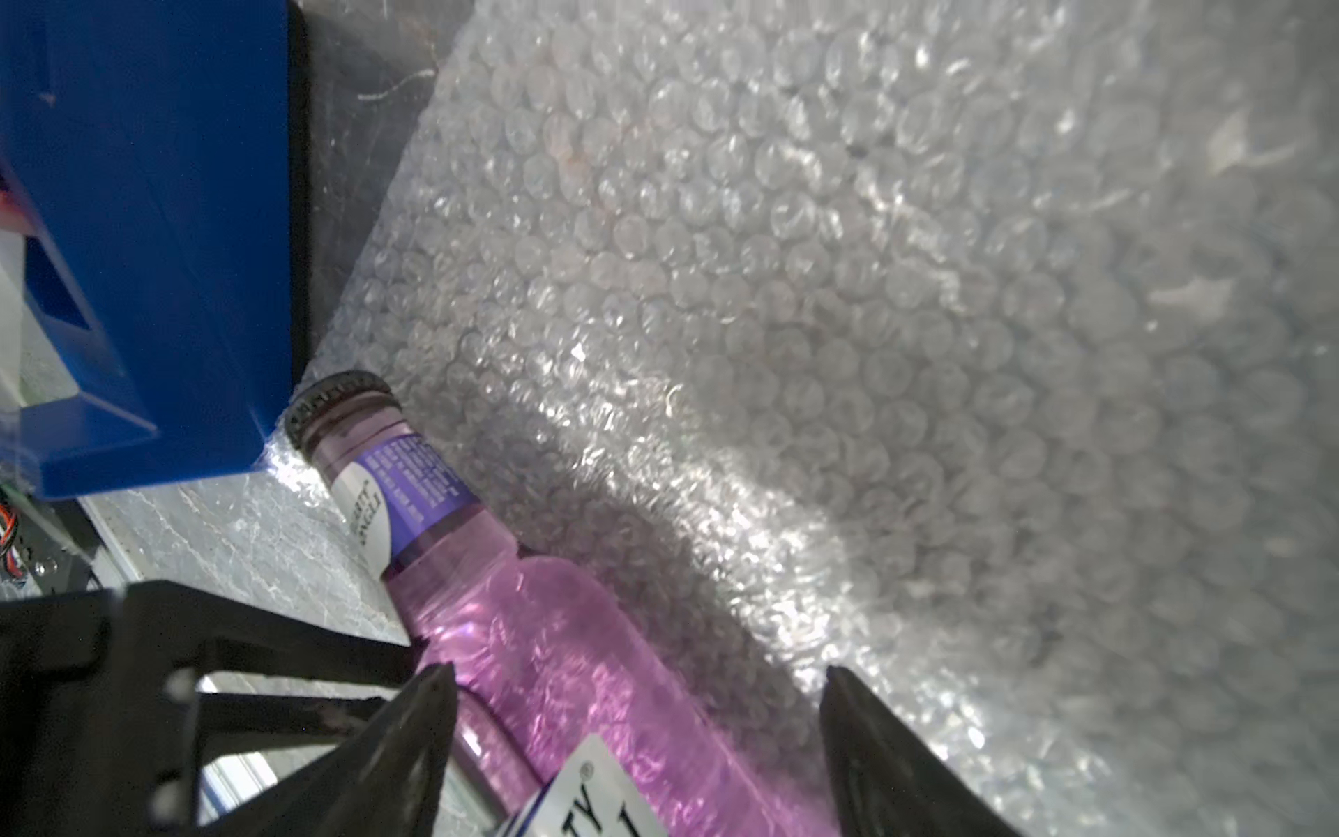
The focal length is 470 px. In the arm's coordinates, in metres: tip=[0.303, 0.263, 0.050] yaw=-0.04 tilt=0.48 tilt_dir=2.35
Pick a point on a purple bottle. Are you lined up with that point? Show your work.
Purple bottle: pixel (560, 672)
Spot straight below the gripper: (699, 593)
Error right in the image: about -0.026 m
Error up in the image: about -0.009 m
Image right, in the arm's axes = (cos(yaw), sin(yaw)) = (cos(-0.04), sin(-0.04)) = (0.999, -0.040)
Image up, in the arm's axes = (-sin(yaw), cos(yaw)) = (0.040, 0.999)
Move = error right * image right + error up * image up = -0.026 * (0.999, -0.040) + (-0.009) * (0.040, 0.999) = (-0.026, -0.008) m
New position = tip + move = (0.303, 0.263) + (-0.026, -0.008) = (0.277, 0.255) m
Length of the move = sqrt((-0.026)^2 + (-0.008)^2) = 0.027 m
Lined up (within 0.02 m)? 0.027 >= 0.02, so no
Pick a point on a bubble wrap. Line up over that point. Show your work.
Bubble wrap: pixel (848, 306)
Spot straight below the gripper: (699, 593)
Error right in the image: about 0.034 m
Error up in the image: about 0.072 m
Image right, in the arm's axes = (cos(yaw), sin(yaw)) = (cos(-0.04), sin(-0.04)) = (0.999, -0.040)
Image up, in the arm's axes = (-sin(yaw), cos(yaw)) = (0.040, 0.999)
Move = error right * image right + error up * image up = 0.034 * (0.999, -0.040) + 0.072 * (0.040, 0.999) = (0.037, 0.071) m
New position = tip + move = (0.303, 0.263) + (0.037, 0.071) = (0.340, 0.334) m
Length of the move = sqrt(0.037^2 + 0.071^2) = 0.080 m
Lined up before the move (within 0.02 m)? 0.080 >= 0.02, so no
